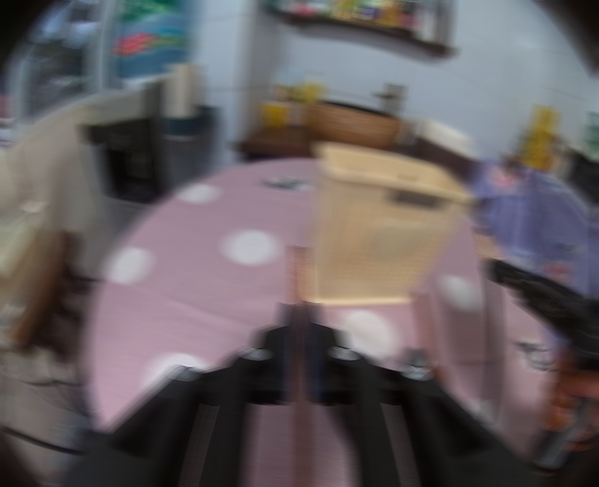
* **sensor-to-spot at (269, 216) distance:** 14.6 inches
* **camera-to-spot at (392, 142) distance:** 26.4 inches
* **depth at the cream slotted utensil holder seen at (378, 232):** 7.2 inches
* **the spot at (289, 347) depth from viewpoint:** 3.2 inches
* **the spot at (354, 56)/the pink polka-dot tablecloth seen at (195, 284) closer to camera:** the pink polka-dot tablecloth seen at (195, 284)
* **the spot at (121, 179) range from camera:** 25.9 inches
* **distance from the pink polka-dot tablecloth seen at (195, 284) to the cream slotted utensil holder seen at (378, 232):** 8.3 inches
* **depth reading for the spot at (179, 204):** 14.8 inches
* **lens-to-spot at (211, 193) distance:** 16.2 inches
